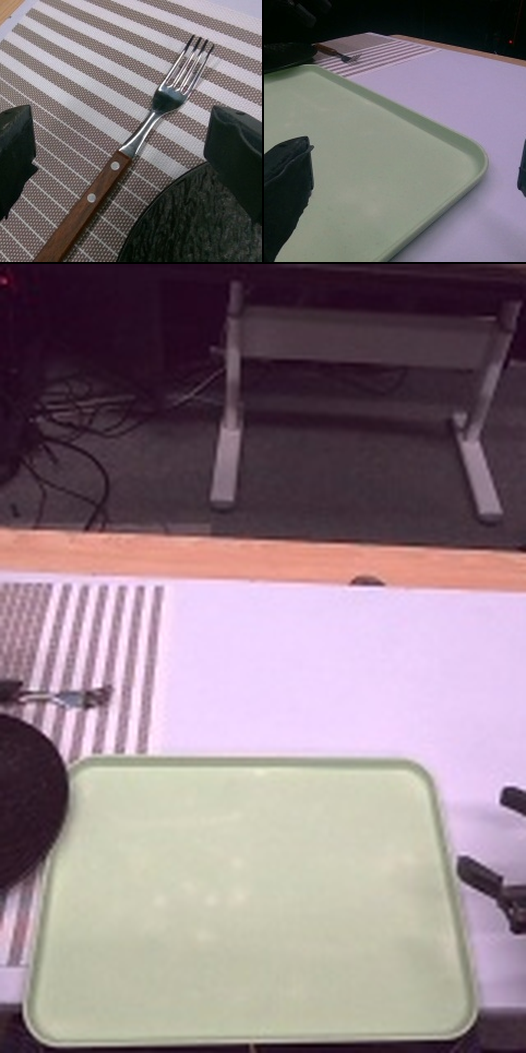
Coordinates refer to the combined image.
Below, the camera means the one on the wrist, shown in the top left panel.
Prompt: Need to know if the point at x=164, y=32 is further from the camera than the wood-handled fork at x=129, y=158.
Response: Yes.

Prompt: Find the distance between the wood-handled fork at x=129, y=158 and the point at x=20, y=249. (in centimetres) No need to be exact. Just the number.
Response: 10

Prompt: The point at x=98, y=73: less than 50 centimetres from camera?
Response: Yes.

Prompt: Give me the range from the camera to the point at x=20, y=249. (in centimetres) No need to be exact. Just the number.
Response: 16

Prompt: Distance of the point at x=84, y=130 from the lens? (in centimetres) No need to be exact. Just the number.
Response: 18

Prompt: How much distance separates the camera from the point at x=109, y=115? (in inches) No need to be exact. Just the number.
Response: 7

